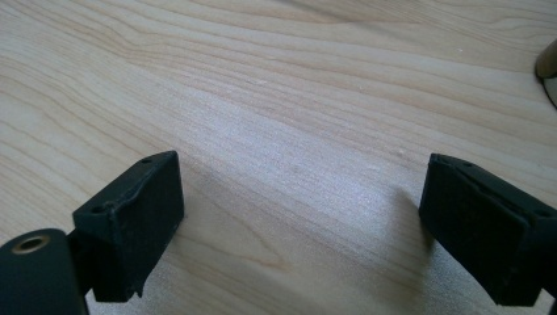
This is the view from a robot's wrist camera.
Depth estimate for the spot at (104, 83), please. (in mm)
Depth: 125 mm.
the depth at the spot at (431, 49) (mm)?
Its depth is about 135 mm.
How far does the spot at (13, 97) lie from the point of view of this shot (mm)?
Roughly 122 mm.
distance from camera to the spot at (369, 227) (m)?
Around 0.097 m.
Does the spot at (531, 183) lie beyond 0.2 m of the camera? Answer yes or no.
no
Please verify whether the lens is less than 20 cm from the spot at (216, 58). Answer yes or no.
yes
